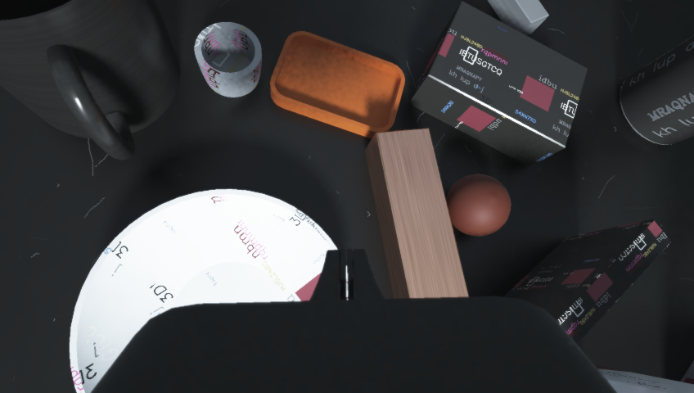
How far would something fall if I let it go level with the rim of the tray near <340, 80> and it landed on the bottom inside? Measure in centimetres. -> around 0.8 cm
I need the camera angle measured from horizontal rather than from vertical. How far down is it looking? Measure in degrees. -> around 72 deg
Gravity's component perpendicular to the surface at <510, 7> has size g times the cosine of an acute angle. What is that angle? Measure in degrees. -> around 90 deg
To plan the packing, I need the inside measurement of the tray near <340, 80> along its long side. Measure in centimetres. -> around 8.1 cm
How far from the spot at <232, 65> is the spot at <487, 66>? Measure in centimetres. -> around 17.0 cm
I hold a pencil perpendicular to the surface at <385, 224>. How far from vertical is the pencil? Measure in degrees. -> around 90 deg
